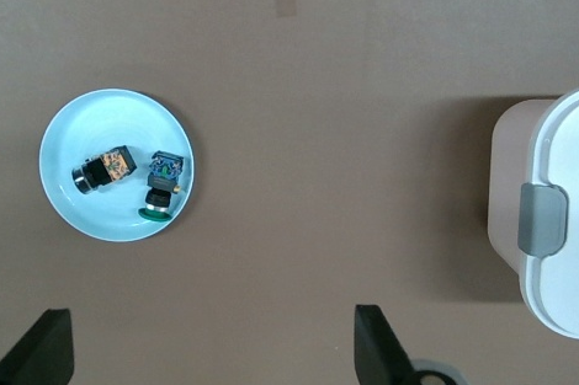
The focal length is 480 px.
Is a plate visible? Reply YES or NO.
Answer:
YES.
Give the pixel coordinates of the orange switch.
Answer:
(104, 170)
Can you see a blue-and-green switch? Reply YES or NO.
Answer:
YES.
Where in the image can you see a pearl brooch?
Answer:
Pearl brooch not visible.
